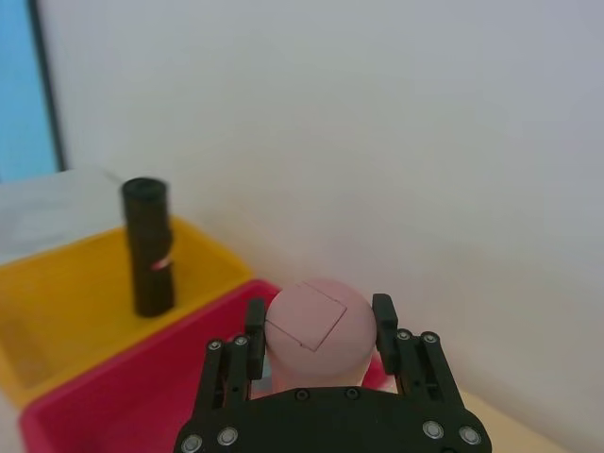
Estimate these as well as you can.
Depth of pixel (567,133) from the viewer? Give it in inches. About 8.0 inches.
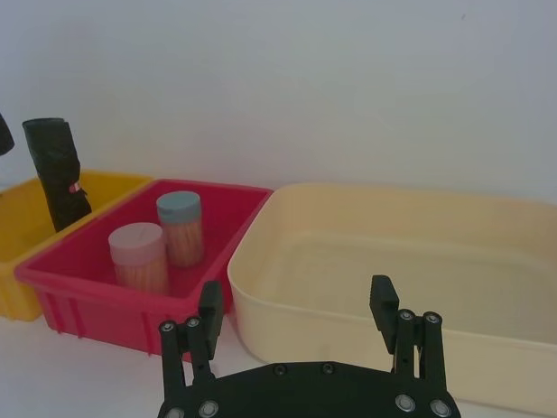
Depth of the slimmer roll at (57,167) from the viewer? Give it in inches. About 15.5 inches.
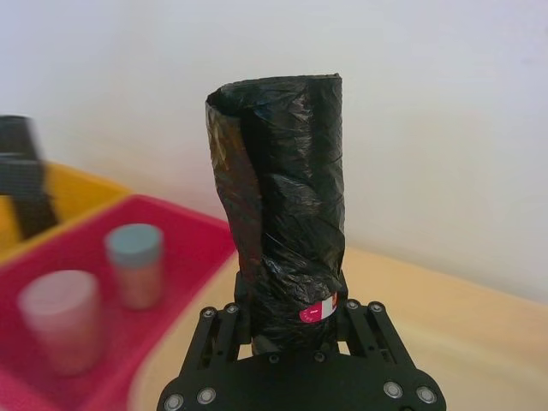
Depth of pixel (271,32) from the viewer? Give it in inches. About 12.4 inches.
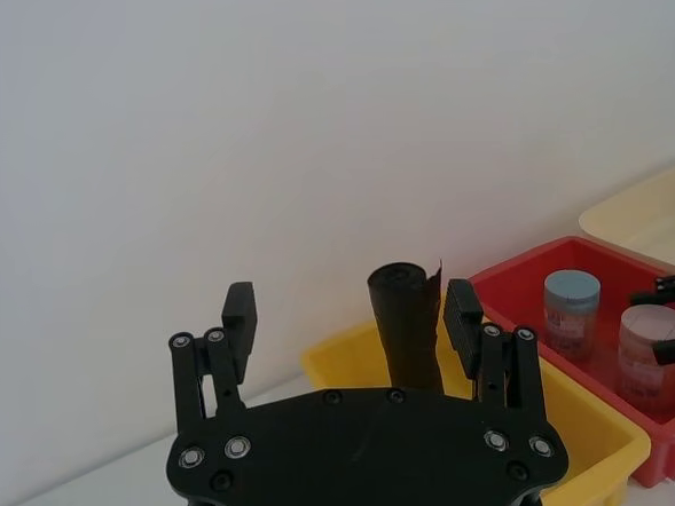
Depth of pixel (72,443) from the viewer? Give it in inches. About 16.2 inches.
